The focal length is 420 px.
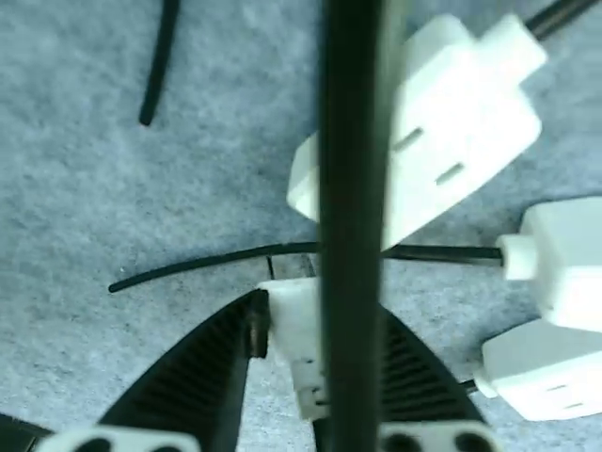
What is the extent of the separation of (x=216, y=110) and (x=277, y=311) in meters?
0.060

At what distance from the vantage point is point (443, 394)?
8.6 centimetres

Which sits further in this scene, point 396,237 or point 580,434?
point 580,434

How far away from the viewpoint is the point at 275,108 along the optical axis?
0.336ft

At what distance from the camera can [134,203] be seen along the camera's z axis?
0.417 ft

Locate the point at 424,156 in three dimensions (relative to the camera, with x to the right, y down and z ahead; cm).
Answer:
(2.2, -1.4, 8.4)

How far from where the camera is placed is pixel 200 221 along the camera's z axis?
12.9 centimetres

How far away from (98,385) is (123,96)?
15.8cm

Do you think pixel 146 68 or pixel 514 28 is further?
pixel 146 68

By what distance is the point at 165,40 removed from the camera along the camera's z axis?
9.2 cm

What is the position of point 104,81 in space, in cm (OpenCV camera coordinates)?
(-5.0, -3.5, 10.3)

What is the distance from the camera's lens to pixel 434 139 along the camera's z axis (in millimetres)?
81

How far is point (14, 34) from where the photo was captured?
97 mm

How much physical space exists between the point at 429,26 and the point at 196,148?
2.50 inches

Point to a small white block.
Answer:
[293,363]

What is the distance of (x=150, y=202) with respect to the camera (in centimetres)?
12.6

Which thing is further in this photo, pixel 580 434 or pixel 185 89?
pixel 580 434

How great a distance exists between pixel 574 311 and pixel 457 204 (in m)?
0.037
